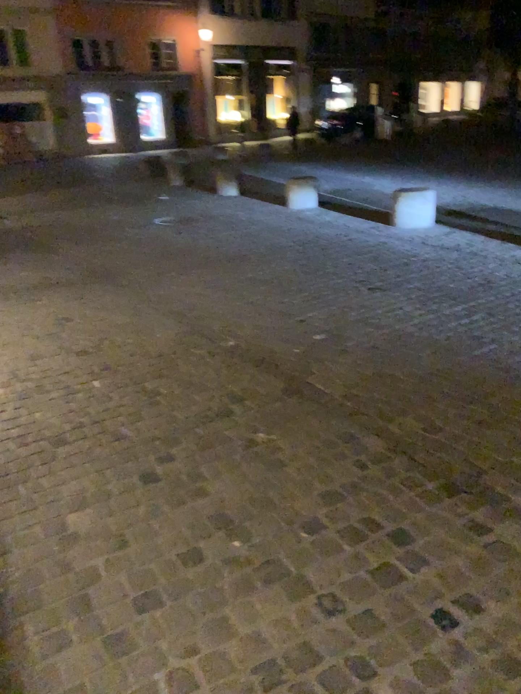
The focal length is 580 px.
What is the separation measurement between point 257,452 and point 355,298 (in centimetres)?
220

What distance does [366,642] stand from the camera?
5.31 feet

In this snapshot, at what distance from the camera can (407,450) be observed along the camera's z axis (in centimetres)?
252

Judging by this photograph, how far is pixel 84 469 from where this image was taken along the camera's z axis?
246 centimetres

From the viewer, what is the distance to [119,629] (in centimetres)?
168

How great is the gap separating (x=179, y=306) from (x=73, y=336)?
88 centimetres

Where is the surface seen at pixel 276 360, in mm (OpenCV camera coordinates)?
(105, 128, 3479)

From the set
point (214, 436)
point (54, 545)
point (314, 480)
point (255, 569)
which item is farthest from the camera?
point (214, 436)

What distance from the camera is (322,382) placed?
3170 millimetres

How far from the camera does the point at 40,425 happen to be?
2.84 meters

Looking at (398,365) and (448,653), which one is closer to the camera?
(448,653)

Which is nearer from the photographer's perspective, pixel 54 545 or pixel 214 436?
pixel 54 545

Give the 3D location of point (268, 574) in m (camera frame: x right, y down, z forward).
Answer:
(0.03, 0.76, 1.87)

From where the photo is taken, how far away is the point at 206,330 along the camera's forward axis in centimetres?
400

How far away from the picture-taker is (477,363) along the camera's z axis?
3.24 meters

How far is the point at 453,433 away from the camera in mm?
2625

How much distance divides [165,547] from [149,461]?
56 cm

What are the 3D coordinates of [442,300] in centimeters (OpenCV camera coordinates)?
(135, -28, 425)

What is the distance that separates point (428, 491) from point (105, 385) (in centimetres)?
185

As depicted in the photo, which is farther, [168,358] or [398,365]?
[168,358]

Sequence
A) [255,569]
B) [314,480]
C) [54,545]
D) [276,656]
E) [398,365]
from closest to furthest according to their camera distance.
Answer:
[276,656] → [255,569] → [54,545] → [314,480] → [398,365]

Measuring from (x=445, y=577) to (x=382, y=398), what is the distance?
3.99ft

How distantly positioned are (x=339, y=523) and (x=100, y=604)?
853 mm
